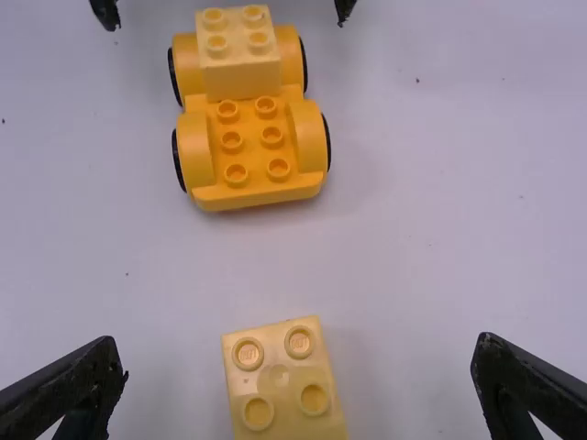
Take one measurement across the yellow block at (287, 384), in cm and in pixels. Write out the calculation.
Real size ≈ 3.1 cm
Endpoints: (228, 395), (332, 377)
Apparent size = sqrt((332 - 228)^2 + (395 - 377)^2) = 106 px
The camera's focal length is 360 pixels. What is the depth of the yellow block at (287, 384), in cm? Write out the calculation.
Depth = focal length * real size / apparent size = 360 * 3.1 / 106 = 10.5 cm
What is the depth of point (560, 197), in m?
0.16
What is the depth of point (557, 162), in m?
0.17
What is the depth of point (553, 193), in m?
0.16
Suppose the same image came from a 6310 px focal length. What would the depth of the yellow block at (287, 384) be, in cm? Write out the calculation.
Depth = focal length * real size / apparent size = 6310 * 3.1 / 106 = 184.5 cm
